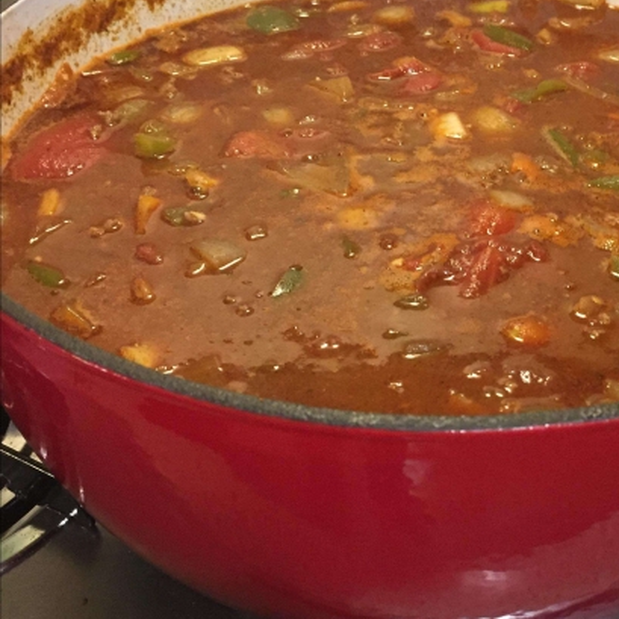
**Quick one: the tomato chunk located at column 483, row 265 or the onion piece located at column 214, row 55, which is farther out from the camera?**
the onion piece

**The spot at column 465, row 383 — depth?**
about 466 millimetres

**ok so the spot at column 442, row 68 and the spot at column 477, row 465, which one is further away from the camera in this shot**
the spot at column 442, row 68

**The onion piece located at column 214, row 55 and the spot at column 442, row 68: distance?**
about 94 millimetres

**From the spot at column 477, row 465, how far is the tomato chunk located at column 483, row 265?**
about 119 millimetres

